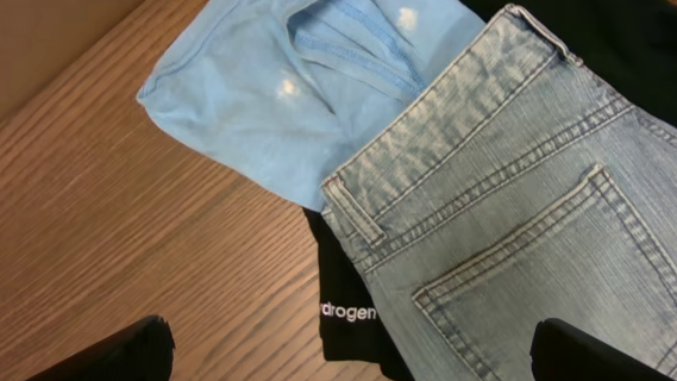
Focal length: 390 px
[request] Which sits closer to the camera, the point at x=343, y=62 or the point at x=223, y=43, in this frame?
[reply] The point at x=343, y=62
[request] Quick check: how far is the point at x=321, y=173 from the point at x=370, y=112?
[reply] Roughly 5.1 centimeters
[request] So how far away from us is the point at x=321, y=173 in this picture?
[reply] Roughly 25.7 centimeters
[request] Report the point-to-point distance between the point at x=223, y=43 and the point at x=156, y=69.
[reply] Roughly 5.7 centimeters
[request] depth from camera for the point at x=68, y=254
[reply] Roughly 30.8 centimeters
[request] Could you check which is nearer to the camera, the point at x=259, y=207 or the point at x=370, y=112?
[reply] The point at x=370, y=112
[request] How far off is the point at x=156, y=69 from whoever took this picture?
[reply] Roughly 30.5 centimeters
[request] Determine the distance from the point at x=343, y=62 to the point at x=259, y=207.
[reply] Roughly 12.0 centimeters
